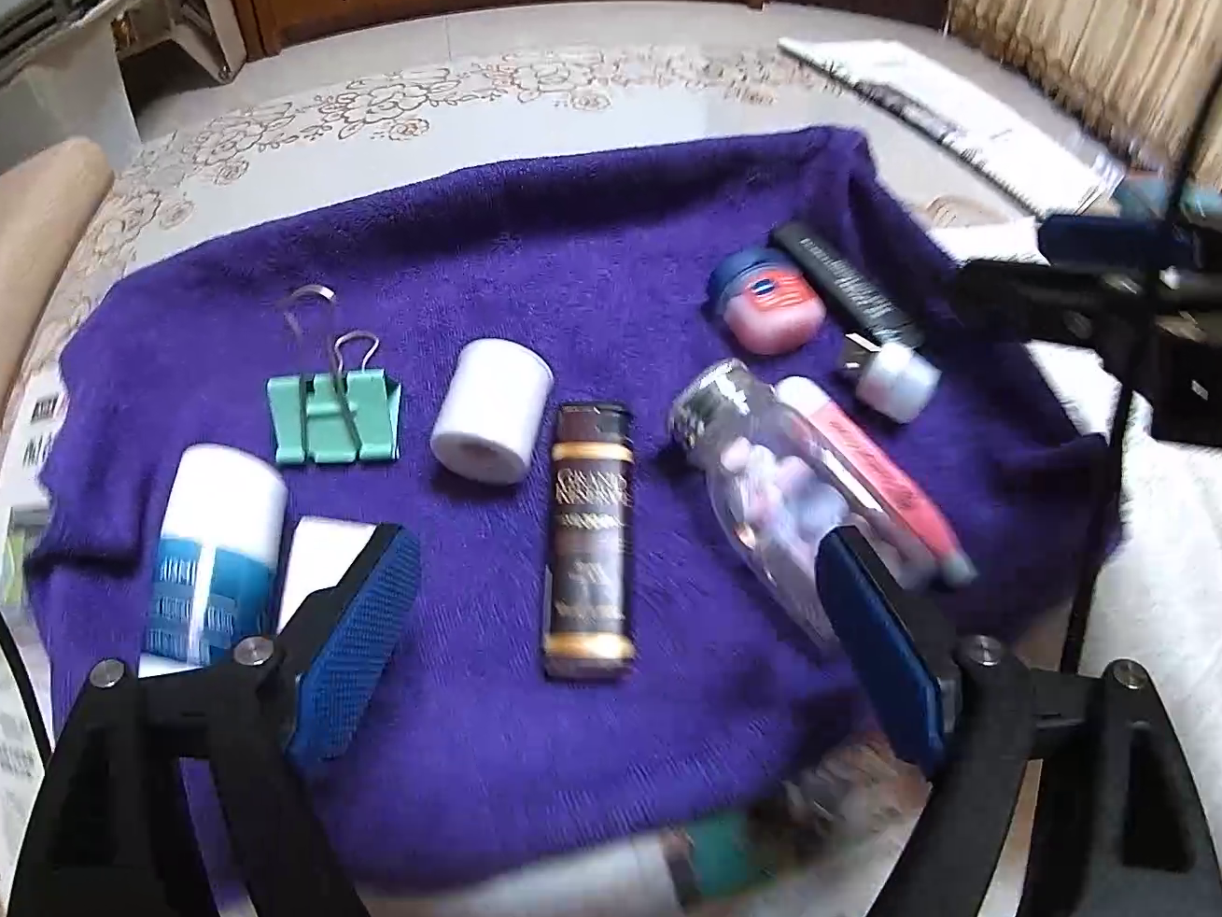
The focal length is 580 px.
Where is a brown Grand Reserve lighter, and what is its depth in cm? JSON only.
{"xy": [588, 575], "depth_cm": 14.0}
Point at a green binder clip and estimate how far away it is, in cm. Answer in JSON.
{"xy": [339, 415], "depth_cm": 16.1}
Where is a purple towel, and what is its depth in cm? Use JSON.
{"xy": [474, 768], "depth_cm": 11.6}
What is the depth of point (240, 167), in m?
0.277
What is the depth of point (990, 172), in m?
0.315
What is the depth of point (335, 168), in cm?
27.4
